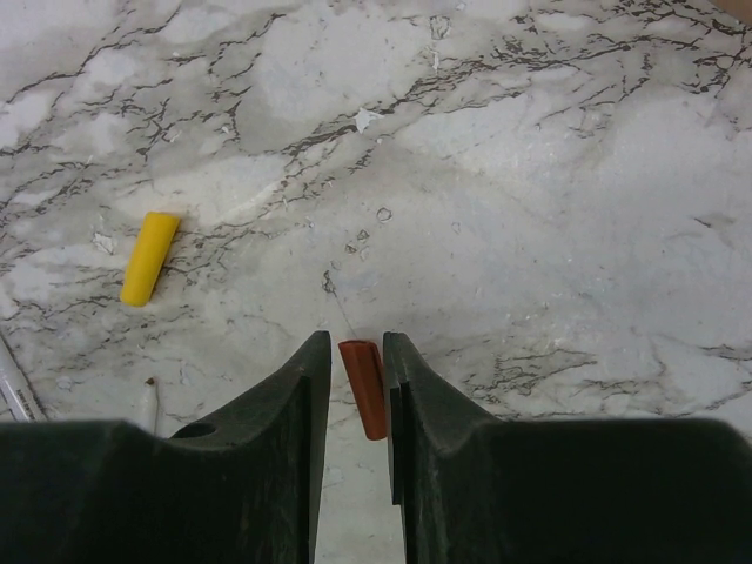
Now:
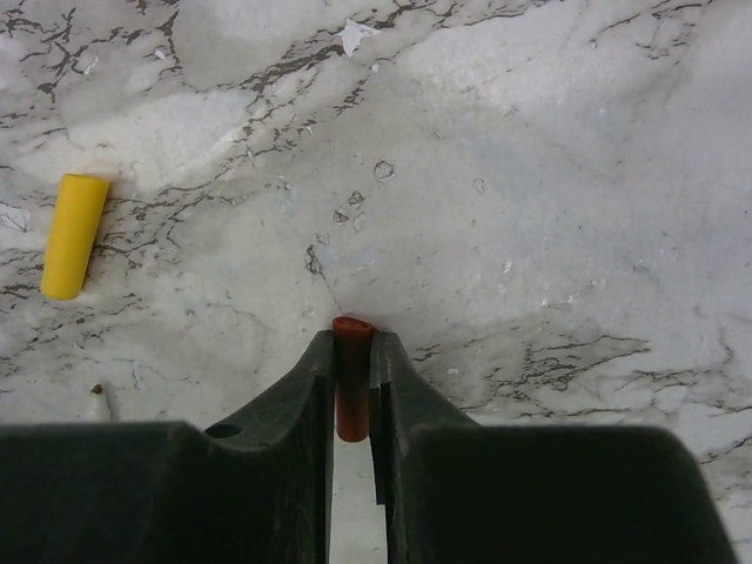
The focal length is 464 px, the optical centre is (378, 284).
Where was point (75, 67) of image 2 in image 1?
[164, 137]
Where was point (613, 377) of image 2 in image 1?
[568, 385]
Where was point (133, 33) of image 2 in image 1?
[208, 115]
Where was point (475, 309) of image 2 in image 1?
[454, 324]
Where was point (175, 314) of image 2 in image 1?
[218, 322]
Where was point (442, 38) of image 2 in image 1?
[428, 121]
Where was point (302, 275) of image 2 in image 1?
[319, 293]
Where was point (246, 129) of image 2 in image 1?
[283, 183]
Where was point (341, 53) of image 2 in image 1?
[355, 130]
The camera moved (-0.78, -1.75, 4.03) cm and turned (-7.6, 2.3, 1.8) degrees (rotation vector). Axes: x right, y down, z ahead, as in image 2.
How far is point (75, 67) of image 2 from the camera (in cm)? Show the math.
In image 1: (164, 137)
Lens distortion: small
With the camera's turn undone = (164, 137) rotated by (7.6, -2.3, -1.8) degrees = (123, 70)
Parallax in x = 123 - 75 = 48 px
Pixels from centre = 123 - 378 = -255 px
Depth = (focal length · move right - pixels from centre · move ahead) / parallax = (464 · (-0.78) - (-255) · 4.03) / 48 = (-361.92 - (-1027.65)) / 48 = 665.73 / 48 = 13.9 cm
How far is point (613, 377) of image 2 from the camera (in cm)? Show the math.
In image 1: (568, 385)
Lens distortion: small
With the camera's turn undone = (568, 385) rotated by (7.6, -2.3, -1.8) degrees = (545, 315)
Parallax in x = 545 - 613 = -68 px
Pixels from centre = 545 - 378 = 167 px
Depth = (focal length · move right - pixels from centre · move ahead) / parallax = (464 · (-0.78) - 167 · 4.03) / (-68) = (-361.92 - 673.01) / (-68) = -1034.93 / (-68) = 15.2 cm
